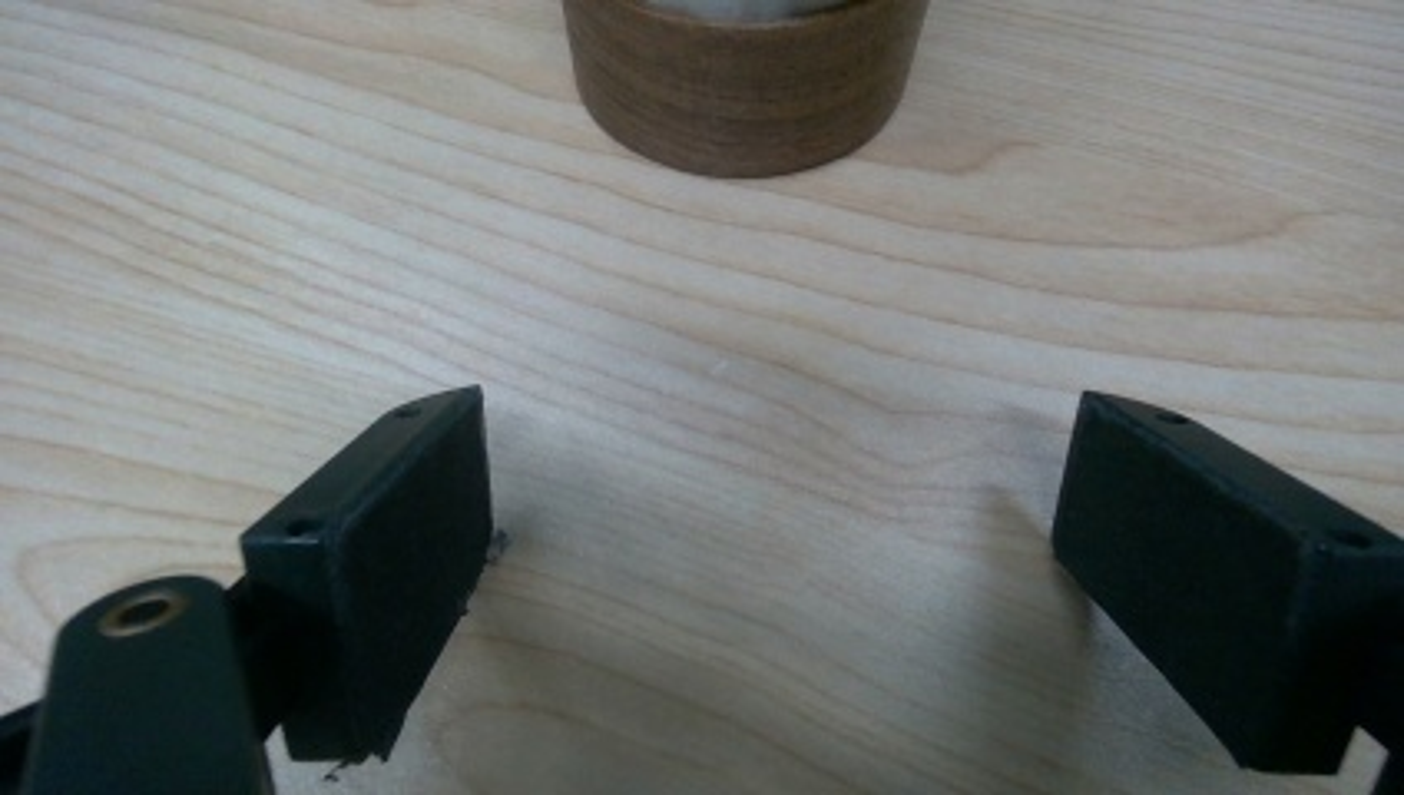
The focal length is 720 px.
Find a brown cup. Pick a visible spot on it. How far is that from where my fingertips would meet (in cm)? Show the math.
Where the fingertips would meet: at (757, 439), depth ≈ 11.2 cm
Brown cup: at (733, 94), depth ≈ 11.9 cm
Forward = object depth − fingertip depth = 11.9 − 11.2 = 0.7 cm
Right of the fingertips ≈ -0.3 cm
Down from the fingertips ≈ -5.6 cm
Distance = √(forward² + right² + down²) = √(0.7² + (-0.3)² + (-5.6)²) = 5.7 cm
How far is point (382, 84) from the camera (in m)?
0.149
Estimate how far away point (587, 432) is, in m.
0.111
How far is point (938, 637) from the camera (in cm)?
9.7
